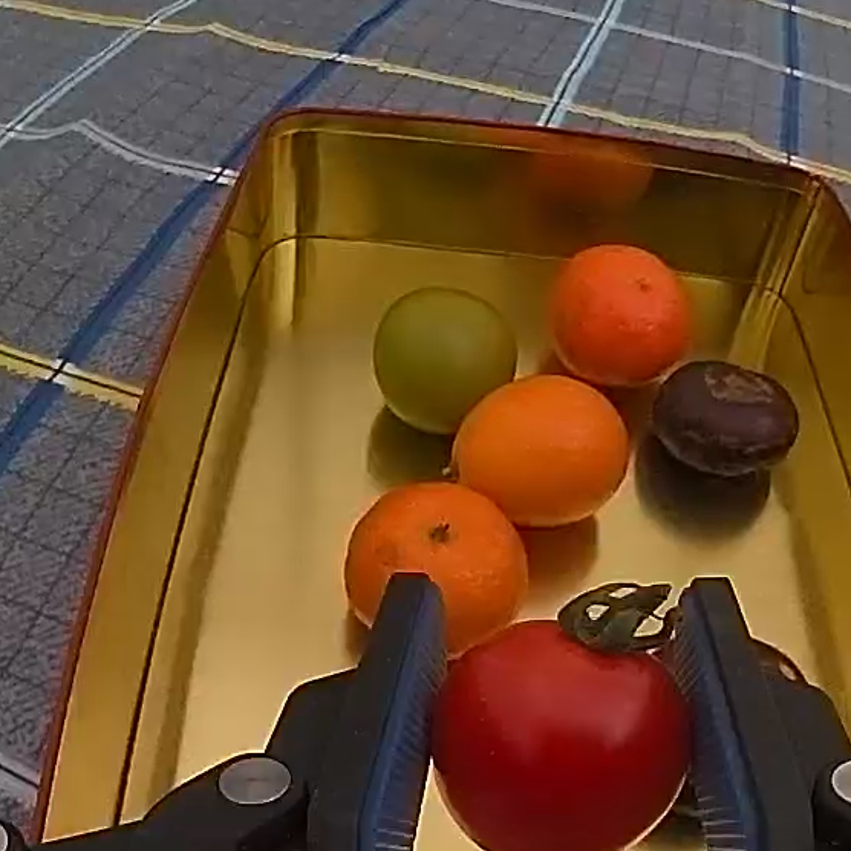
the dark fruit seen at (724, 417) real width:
3.9 centimetres.
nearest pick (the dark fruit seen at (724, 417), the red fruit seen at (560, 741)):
The red fruit.
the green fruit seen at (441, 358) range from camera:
23.1 centimetres.
